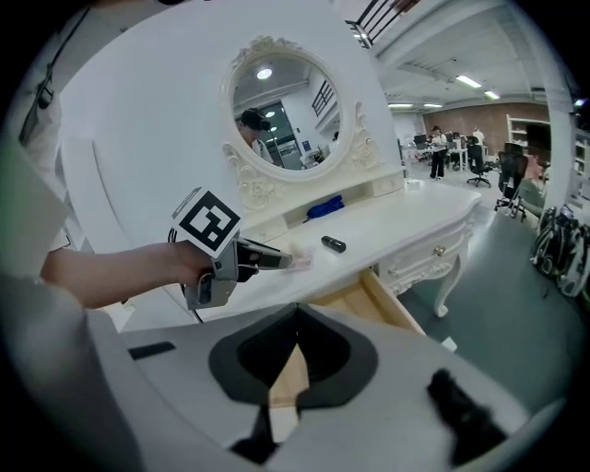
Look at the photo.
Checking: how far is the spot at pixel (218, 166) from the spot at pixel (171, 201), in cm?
Somewhere around 31.8 cm.

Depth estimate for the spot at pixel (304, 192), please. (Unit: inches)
23.4 in or so.

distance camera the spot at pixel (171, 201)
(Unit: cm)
53.9 cm or so.

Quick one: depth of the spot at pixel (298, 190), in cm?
Close to 58.9 cm.

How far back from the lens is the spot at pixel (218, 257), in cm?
About 15.4 cm from the camera.

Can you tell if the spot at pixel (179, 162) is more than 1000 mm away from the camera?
no

